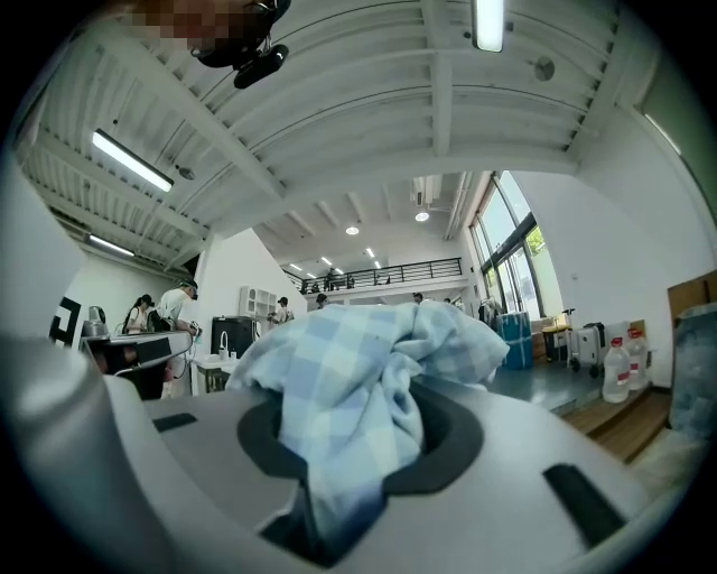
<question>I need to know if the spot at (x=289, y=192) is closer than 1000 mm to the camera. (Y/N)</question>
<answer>N</answer>
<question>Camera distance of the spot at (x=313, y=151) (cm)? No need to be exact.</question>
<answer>151 cm</answer>
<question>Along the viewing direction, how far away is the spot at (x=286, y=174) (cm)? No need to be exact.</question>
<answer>175 cm</answer>
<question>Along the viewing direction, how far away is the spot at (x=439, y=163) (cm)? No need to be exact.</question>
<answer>141 cm</answer>
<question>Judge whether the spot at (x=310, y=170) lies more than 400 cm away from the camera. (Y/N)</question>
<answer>N</answer>
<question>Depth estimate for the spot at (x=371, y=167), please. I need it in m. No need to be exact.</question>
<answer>1.59 m</answer>
